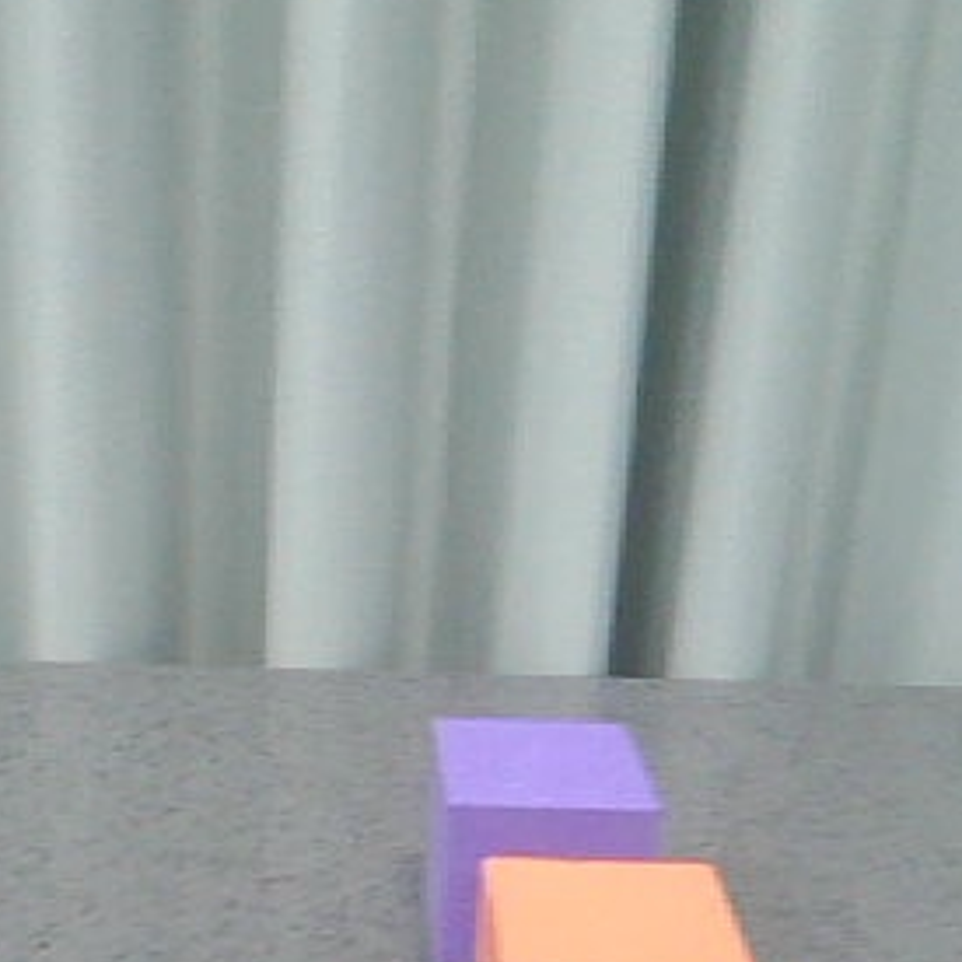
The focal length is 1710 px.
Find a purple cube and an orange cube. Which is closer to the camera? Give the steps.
Purple cube: pixel (526, 788), depth ≈ 48.8 cm
Orange cube: pixel (641, 960), depth ≈ 40.2 cm
Comparison: 40.2 < 48.8
Closer: orange cube
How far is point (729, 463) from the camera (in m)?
0.709
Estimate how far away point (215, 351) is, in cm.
70.1
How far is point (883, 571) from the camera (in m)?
0.762
